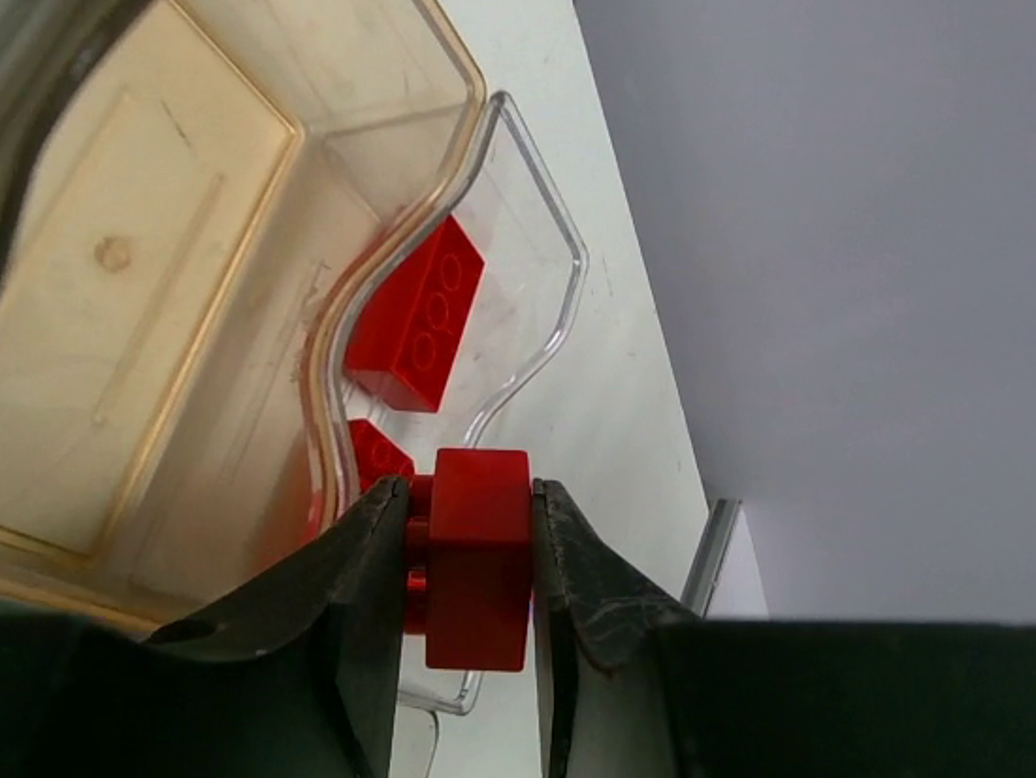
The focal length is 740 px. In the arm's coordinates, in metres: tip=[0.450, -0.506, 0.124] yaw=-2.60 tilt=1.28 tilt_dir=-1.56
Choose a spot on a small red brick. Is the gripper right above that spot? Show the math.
Small red brick: at (479, 556)
Spot straight below the gripper: (178, 489)
Error right in the picture: about -0.016 m (measured in the arm's xy plane; from this camera angle, the point appears right of the landing spot)
Error up in the picture: about -0.010 m
Picture right, in the arm's axes = (cos(yaw), sin(yaw)) = (cos(-2.60), sin(-2.60)) = (-0.857, -0.516)
Picture up, in the arm's axes = (-sin(yaw), cos(yaw)) = (0.516, -0.857)
Move = error right * picture right + error up * picture up = -0.016 * (-0.857, -0.516) + (-0.010) * (0.516, -0.857) = (0.009, 0.017) m
Goal = tip + move = (0.450, -0.506) + (0.009, 0.017) = (0.459, -0.489) m
Length of the move = sqrt(0.009^2 + 0.017^2) = 0.019 m
Lined up (within 0.02 m)? 0.019 < 0.02, so yes
